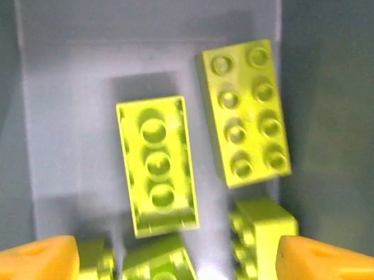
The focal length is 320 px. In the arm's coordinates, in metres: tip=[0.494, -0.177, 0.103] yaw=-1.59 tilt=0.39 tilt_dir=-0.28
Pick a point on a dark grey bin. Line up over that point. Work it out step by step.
Dark grey bin: at (53, 58)
Where the gripper would land: (162, 195)
Offset right in the picture ~ -0.051 m
Offset up in the picture ~ 0.067 m
Picture right, in the arm's axes = (cos(yaw), sin(yaw)) = (cos(-1.59), sin(-1.59)) = (-0.019, -1.000)
Picture up, in the arm's axes = (-sin(yaw), cos(yaw)) = (1.000, -0.019)
Move = offset right * picture right + offset up * picture up = -0.051 * (-0.019, -1.000) + 0.067 * (1.000, -0.019) = (0.068, 0.050) m
Goal = tip + move = (0.494, -0.177) + (0.068, 0.050) = (0.562, -0.127) m
Length of the move = sqrt(0.068**2 + 0.050**2) = 0.084 m
Already lined up (within 0.02 m)? 0.084 >= 0.02, so no
